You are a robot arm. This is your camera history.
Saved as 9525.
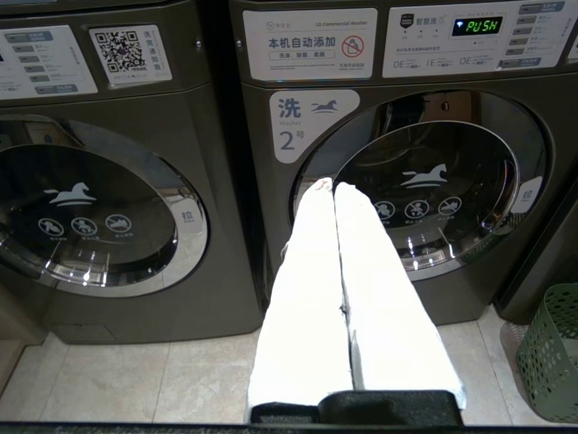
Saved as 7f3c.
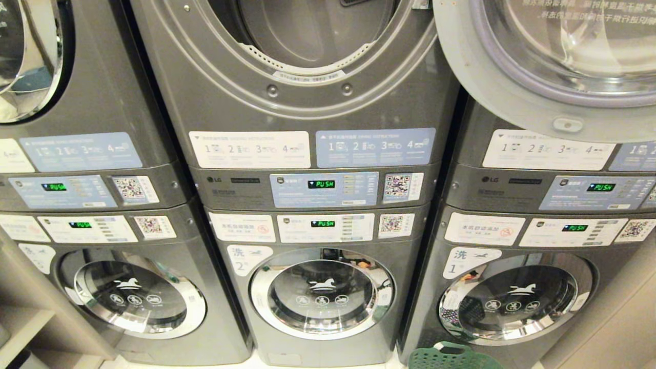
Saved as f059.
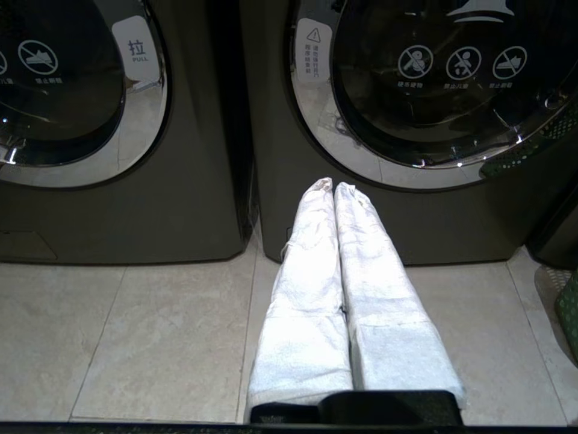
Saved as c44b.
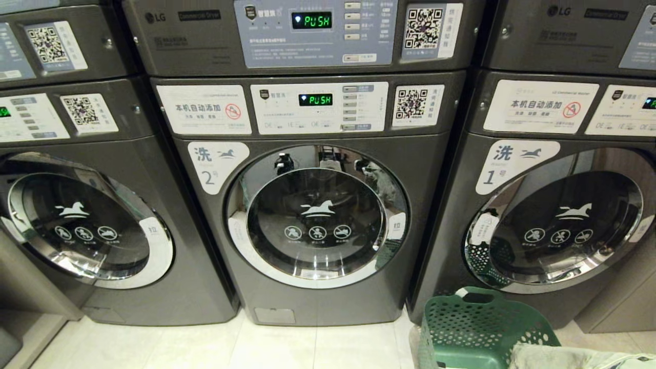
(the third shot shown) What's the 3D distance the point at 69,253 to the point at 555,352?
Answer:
115.7 centimeters
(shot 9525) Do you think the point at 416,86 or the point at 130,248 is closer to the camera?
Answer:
the point at 416,86
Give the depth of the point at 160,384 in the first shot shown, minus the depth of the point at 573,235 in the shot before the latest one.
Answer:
26.3 centimeters
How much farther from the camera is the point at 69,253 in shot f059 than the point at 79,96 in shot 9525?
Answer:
33.6 centimeters
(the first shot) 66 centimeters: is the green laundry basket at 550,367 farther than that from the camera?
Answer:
yes
